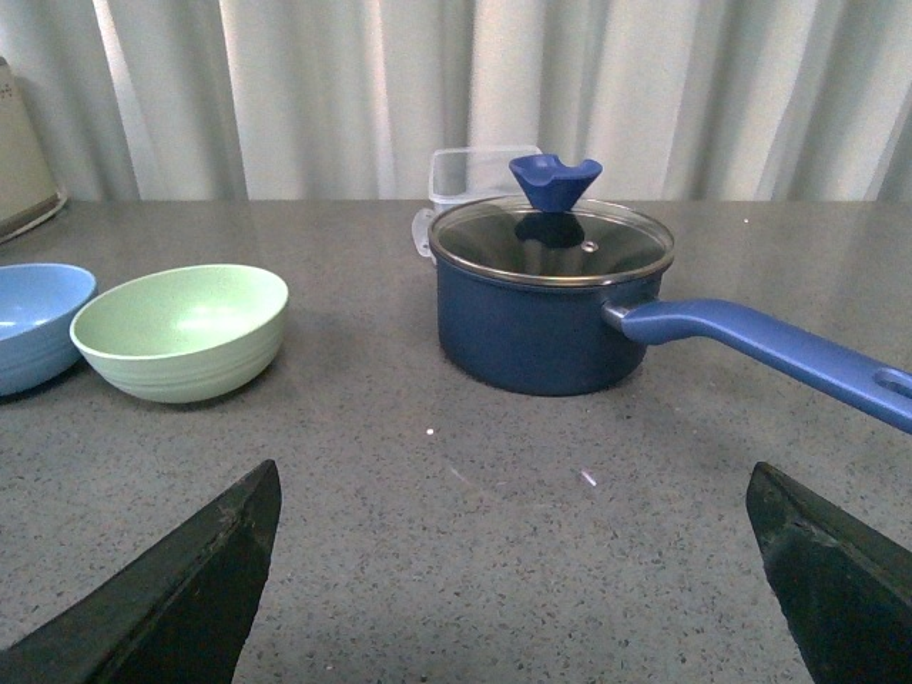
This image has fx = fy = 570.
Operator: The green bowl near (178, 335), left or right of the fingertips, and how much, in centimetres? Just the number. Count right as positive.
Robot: -22
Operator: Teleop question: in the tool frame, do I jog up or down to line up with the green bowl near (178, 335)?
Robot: down
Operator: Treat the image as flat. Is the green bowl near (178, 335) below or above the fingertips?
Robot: above
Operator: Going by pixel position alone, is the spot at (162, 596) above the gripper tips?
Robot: no
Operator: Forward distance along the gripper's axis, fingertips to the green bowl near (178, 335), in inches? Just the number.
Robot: 12
